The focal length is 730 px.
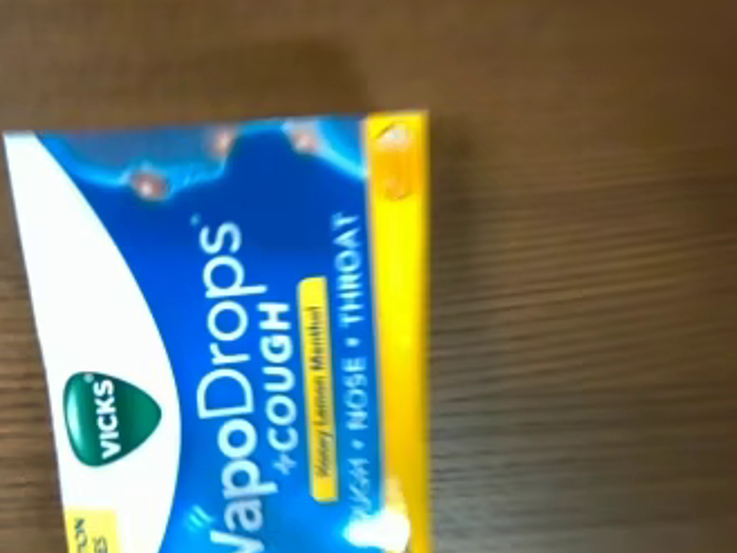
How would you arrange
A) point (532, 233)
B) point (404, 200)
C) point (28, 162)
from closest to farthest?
point (28, 162)
point (404, 200)
point (532, 233)

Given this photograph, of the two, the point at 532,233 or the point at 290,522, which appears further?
the point at 532,233

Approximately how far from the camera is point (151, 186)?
5.35 inches

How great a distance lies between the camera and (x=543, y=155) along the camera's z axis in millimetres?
189

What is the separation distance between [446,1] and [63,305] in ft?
0.366

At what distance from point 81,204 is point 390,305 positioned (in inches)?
2.53

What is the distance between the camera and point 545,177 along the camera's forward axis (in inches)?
7.46

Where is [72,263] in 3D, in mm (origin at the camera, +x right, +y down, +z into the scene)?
(-56, -3, 132)

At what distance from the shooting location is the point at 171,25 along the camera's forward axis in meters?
0.159

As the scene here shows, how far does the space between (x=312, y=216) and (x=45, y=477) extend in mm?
91

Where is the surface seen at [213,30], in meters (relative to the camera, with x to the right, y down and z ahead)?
(-0.035, -0.055, 0.162)

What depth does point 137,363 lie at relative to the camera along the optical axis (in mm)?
137

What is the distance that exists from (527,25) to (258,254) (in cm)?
9.0

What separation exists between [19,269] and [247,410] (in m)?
0.062

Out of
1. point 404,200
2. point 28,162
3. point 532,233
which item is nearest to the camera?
point 28,162

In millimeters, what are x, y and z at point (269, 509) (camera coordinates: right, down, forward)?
(-21, 49, 150)

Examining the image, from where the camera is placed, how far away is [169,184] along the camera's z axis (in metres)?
0.137

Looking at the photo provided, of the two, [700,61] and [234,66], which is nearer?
[234,66]

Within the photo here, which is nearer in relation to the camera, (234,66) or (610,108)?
(234,66)

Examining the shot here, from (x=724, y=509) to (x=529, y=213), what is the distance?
110 millimetres

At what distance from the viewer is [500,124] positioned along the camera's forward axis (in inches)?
7.25

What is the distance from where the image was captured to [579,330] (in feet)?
0.650

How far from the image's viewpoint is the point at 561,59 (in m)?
0.186
